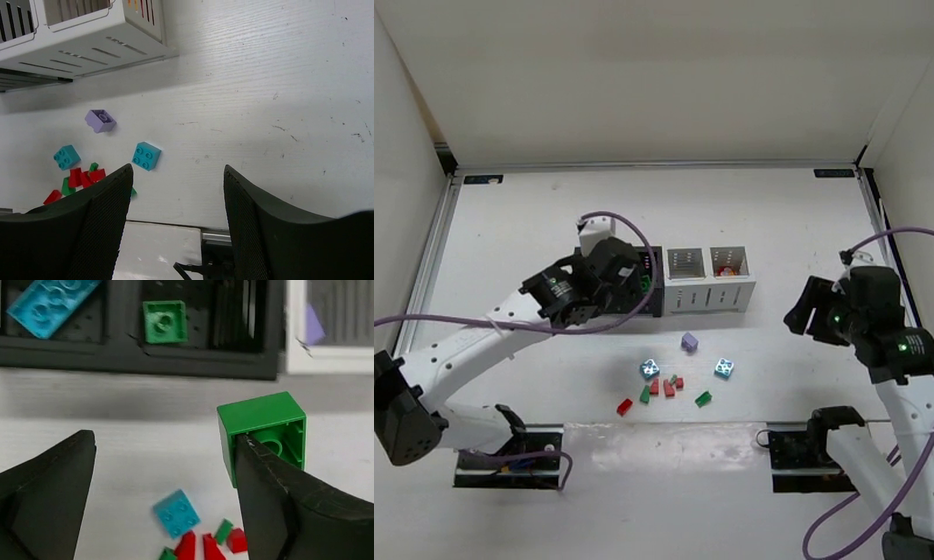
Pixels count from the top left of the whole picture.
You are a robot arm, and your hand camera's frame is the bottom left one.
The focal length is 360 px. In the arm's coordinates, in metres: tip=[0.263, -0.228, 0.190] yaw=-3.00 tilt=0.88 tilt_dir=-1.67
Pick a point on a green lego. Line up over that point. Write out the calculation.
Green lego: pixel (264, 424)
Spot straight below the gripper: (115, 410)
Offset right in the picture ≈ 0.035 m
Offset up in the picture ≈ 0.008 m (as if seen from straight overhead; perspective puts the point's pixel below the landing spot)
Picture right, in the arm's axes = (cos(yaw), sin(yaw)) = (cos(-3.00), sin(-3.00)) = (-0.990, -0.141)
Picture up, in the arm's axes = (-sin(yaw), cos(yaw)) = (0.141, -0.990)
Move = offset right · picture right + offset up · picture up = 0.035 · (-0.990, -0.141) + 0.008 · (0.141, -0.990) = (-0.034, -0.013) m
Target = tip + move = (0.263, -0.228) + (-0.034, -0.013) = (0.229, -0.241) m
Length of the move = √((-0.034)² + (-0.013)²) = 0.036 m
Lined up before the move (within 0.02 m)? 0.036 ≥ 0.02, so no
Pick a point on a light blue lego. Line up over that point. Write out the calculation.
Light blue lego: pixel (53, 293)
Spot straight below the gripper: (115, 410)
Offset right in the picture ≈ -0.050 m
Offset up in the picture ≈ 0.091 m
Picture right, in the arm's axes = (cos(yaw), sin(yaw)) = (cos(-3.00), sin(-3.00)) = (-0.990, -0.141)
Picture up, in the arm's axes = (-sin(yaw), cos(yaw)) = (0.141, -0.990)
Move = offset right · picture right + offset up · picture up = -0.050 · (-0.990, -0.141) + 0.091 · (0.141, -0.990) = (0.062, -0.083) m
Target = tip + move = (0.263, -0.228) + (0.062, -0.083) = (0.325, -0.311) m
Length of the move = √(0.062² + (-0.083)²) = 0.104 m
Lined up before the move (within 0.02 m)? 0.104 ≥ 0.02, so no
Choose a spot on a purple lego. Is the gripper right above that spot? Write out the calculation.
Purple lego: pixel (312, 323)
Spot straight below the gripper: (115, 410)
Offset right in the picture ≈ 0.157 m
Offset up in the picture ≈ 0.075 m
Picture right, in the arm's axes = (cos(yaw), sin(yaw)) = (cos(-3.00), sin(-3.00)) = (-0.990, -0.141)
Picture up, in the arm's axes = (-sin(yaw), cos(yaw)) = (0.141, -0.990)
Move = offset right · picture right + offset up · picture up = 0.157 · (-0.990, -0.141) + 0.075 · (0.141, -0.990) = (-0.145, -0.096) m
Target = tip + move = (0.263, -0.228) + (-0.145, -0.096) = (0.118, -0.324) m
Length of the move = √((-0.145)² + (-0.096)²) = 0.174 m
Lined up (within 0.02 m)? 0.174 ≥ 0.02, so no
